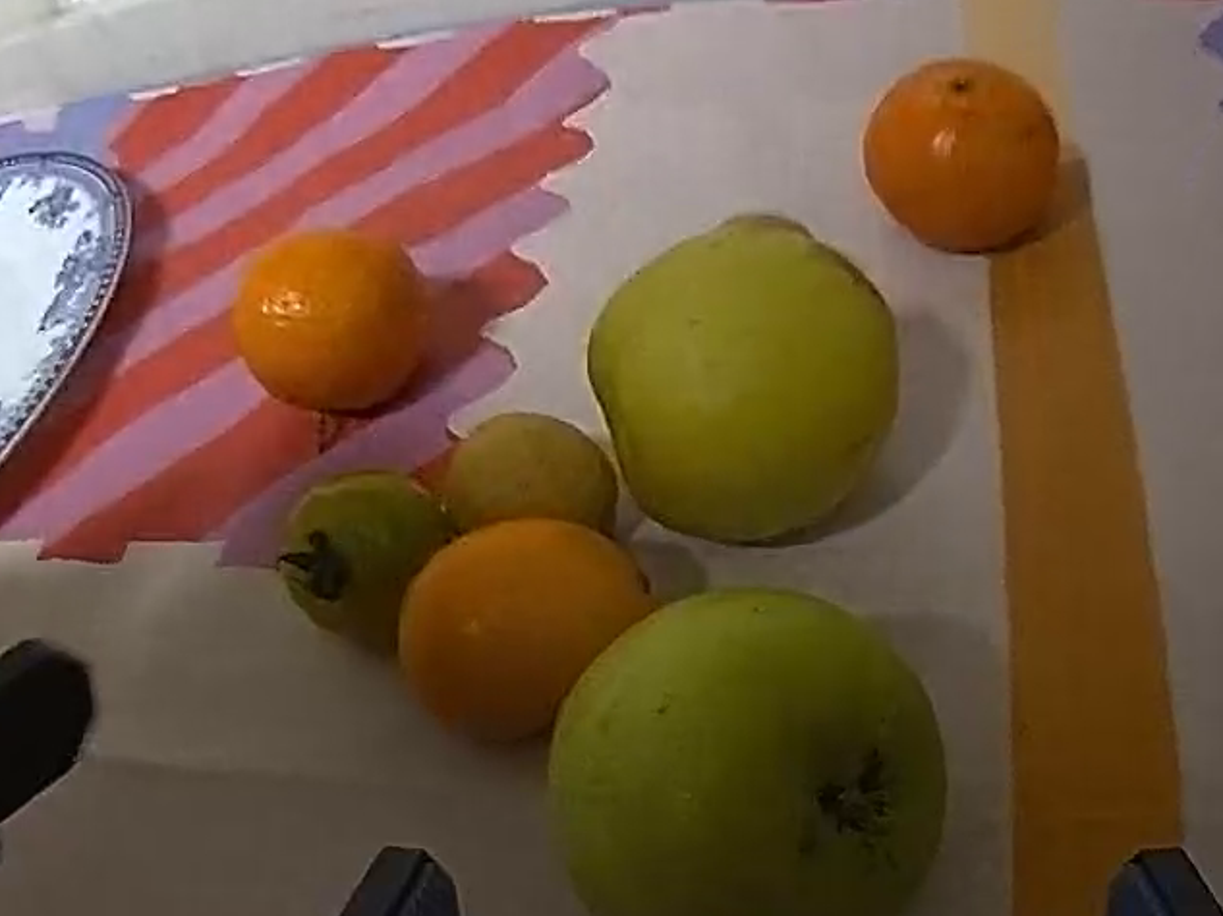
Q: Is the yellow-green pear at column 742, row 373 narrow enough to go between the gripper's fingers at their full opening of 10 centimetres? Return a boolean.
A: true
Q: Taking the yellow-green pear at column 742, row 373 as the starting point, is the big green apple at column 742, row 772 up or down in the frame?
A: down
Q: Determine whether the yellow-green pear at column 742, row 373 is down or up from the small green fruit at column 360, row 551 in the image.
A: up
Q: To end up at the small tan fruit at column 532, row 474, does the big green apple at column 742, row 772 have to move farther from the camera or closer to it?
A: farther
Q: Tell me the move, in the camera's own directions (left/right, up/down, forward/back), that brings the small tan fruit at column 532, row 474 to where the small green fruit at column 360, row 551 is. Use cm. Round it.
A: left: 3 / down: 1 / back: 1
